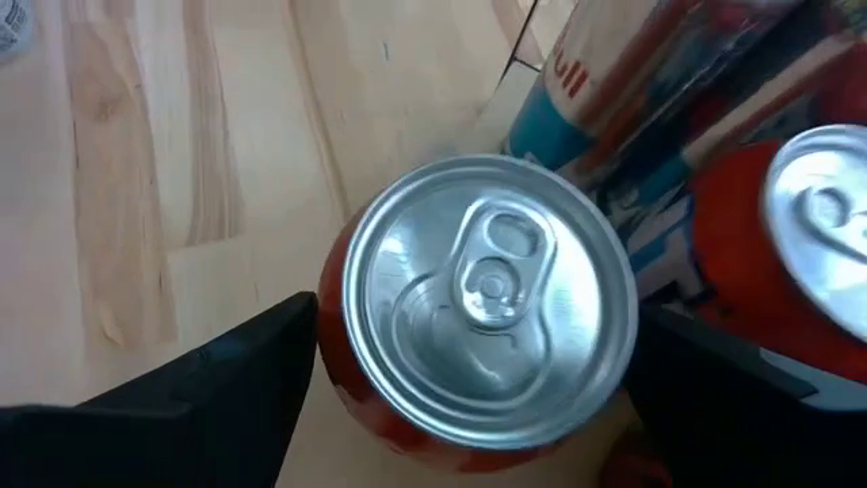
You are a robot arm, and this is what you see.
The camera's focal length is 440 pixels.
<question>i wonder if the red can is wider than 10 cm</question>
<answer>No.</answer>
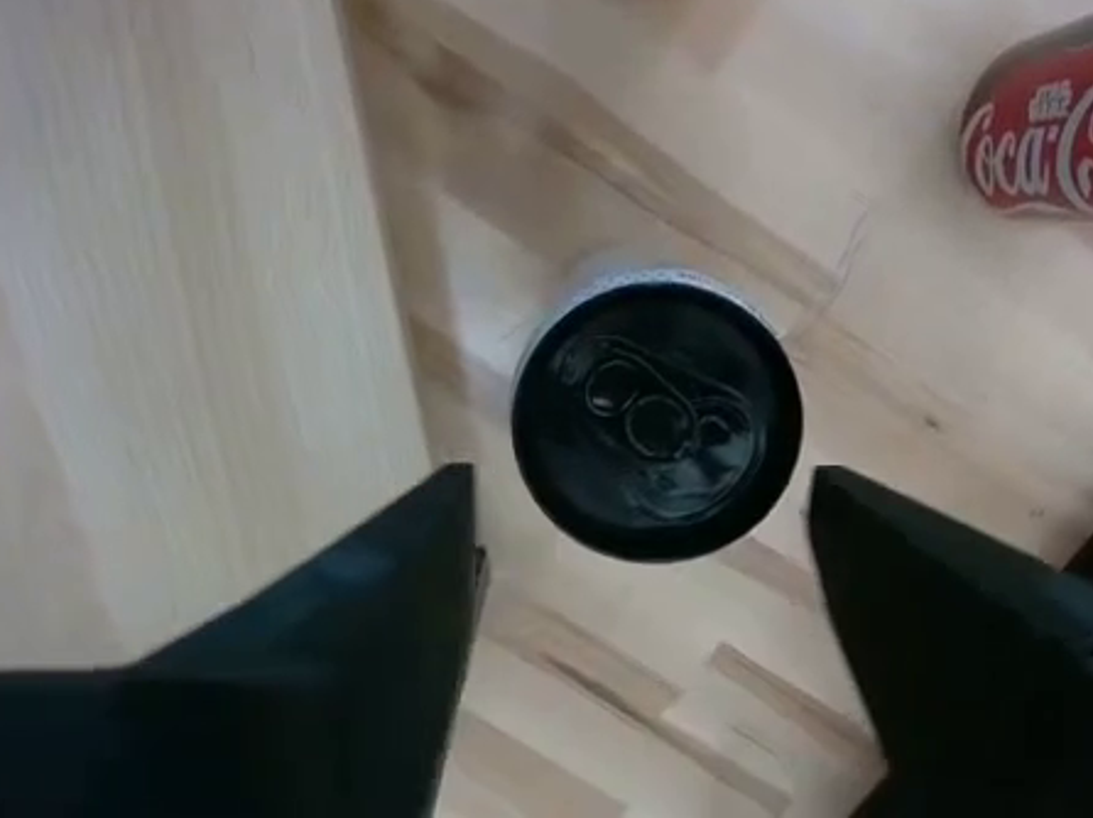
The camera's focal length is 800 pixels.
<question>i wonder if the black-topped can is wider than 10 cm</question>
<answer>No.</answer>
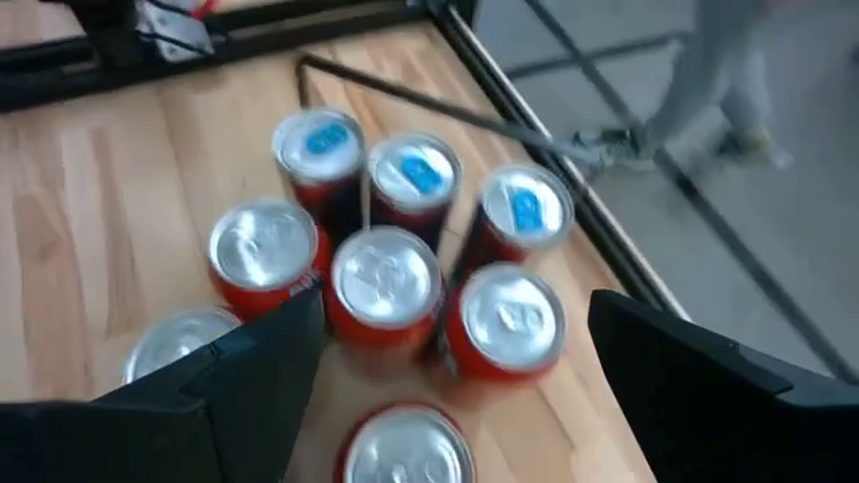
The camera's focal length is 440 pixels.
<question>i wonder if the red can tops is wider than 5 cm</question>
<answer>Yes.</answer>
